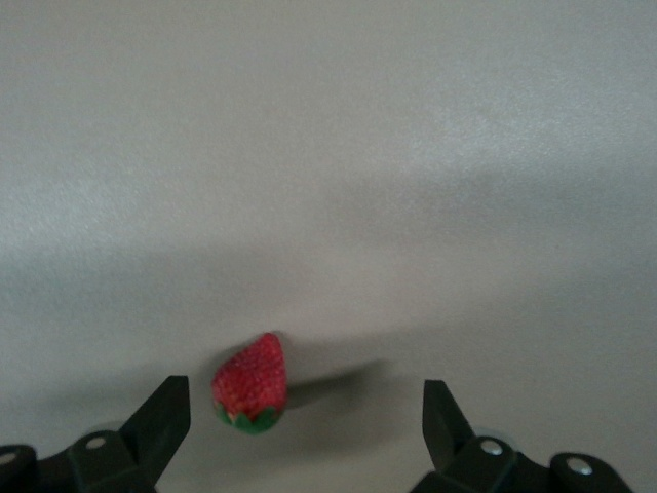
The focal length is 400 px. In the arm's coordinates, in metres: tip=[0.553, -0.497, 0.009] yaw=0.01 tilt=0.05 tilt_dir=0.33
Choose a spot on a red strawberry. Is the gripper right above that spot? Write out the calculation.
Red strawberry: at (249, 384)
Spot straight below the gripper: (307, 387)
Gap right in the picture ≈ -0.022 m
Gap up in the picture ≈ 0.012 m
Picture right, in the arm's axes = (cos(yaw), sin(yaw)) = (cos(0.01), sin(0.01)) = (1.000, 0.010)
Picture up, in the arm's axes = (-sin(yaw), cos(yaw)) = (-0.010, 1.000)
Move = gap right · picture right + gap up · picture up = -0.022 · (1.000, 0.010) + 0.012 · (-0.010, 1.000) = (-0.022, 0.012) m
Target = tip + move = (0.553, -0.497) + (-0.022, 0.012) = (0.531, -0.485) m
Length of the move = √((-0.022)² + 0.012²) = 0.025 m
Lined up (within 0.02 m)? 0.025 ≥ 0.02, so no
